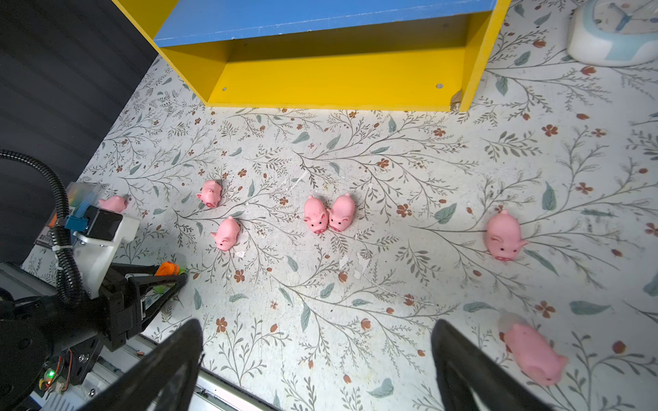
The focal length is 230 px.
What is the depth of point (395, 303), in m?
0.271
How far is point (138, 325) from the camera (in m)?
0.282
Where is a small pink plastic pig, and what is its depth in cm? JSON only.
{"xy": [503, 240], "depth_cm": 24.4}
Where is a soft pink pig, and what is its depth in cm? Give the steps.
Position in the image: (341, 211)
Edge pixels: (331, 228), (352, 199)
Span in pixels = sqrt((352 - 331)^2 + (228 - 199)^2) = 36 px
Physical span: about 4.6 cm
Distance = focal length * physical span / span in pixels = 230 * 4.6 / 36 = 29.4 cm
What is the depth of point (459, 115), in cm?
33.8
